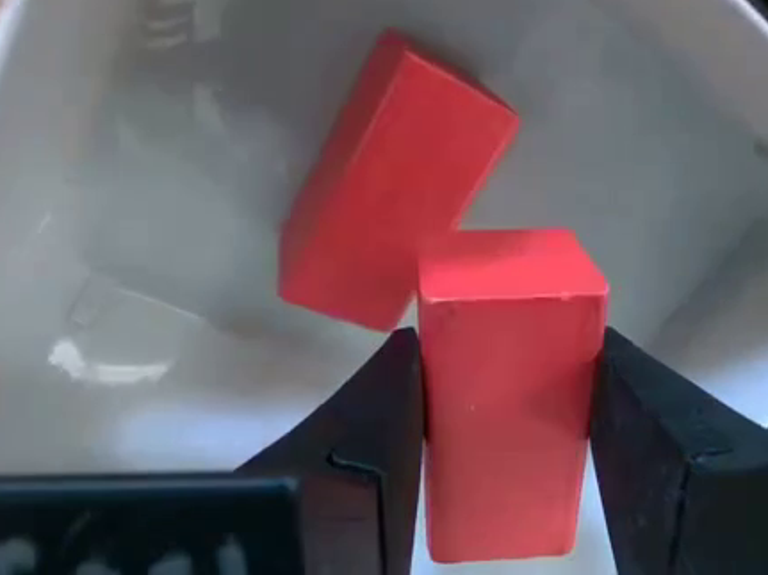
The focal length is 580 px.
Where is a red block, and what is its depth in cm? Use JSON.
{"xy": [423, 132], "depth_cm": 12.0}
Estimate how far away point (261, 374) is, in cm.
18.3
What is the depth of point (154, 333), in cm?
16.7
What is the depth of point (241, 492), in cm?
3.5
